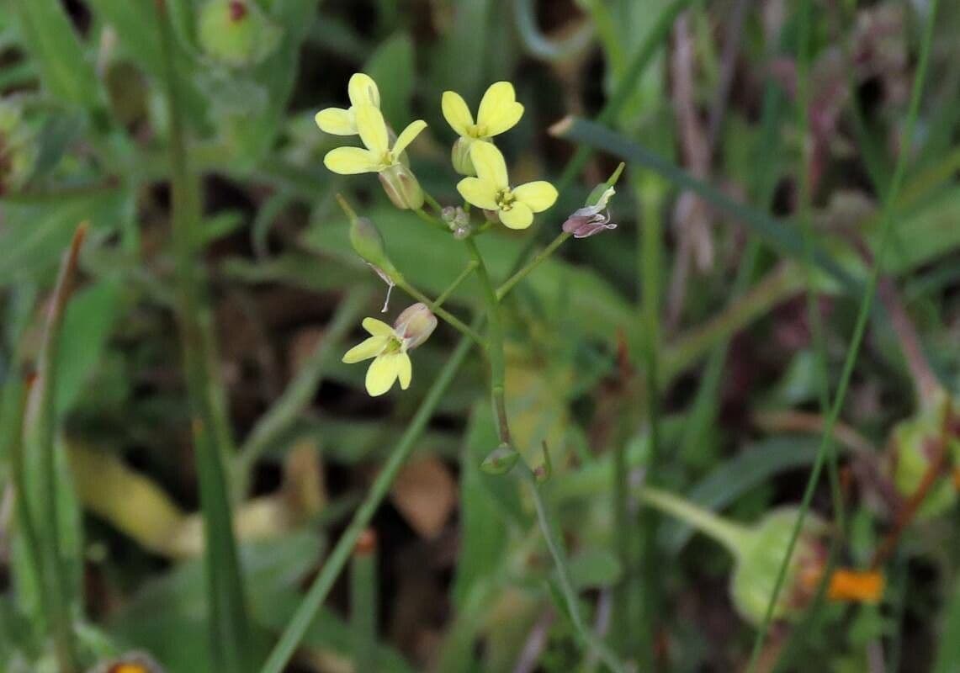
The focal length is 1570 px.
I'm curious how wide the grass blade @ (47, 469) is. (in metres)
approx. 0.003 metres
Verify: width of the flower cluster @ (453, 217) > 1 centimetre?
yes
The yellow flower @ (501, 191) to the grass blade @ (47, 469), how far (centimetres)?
approx. 6.6 centimetres
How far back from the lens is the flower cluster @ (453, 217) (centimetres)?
approx. 12.2 centimetres
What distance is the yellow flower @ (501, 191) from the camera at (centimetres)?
approx. 12.2 centimetres
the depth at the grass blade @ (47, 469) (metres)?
approx. 0.161 metres
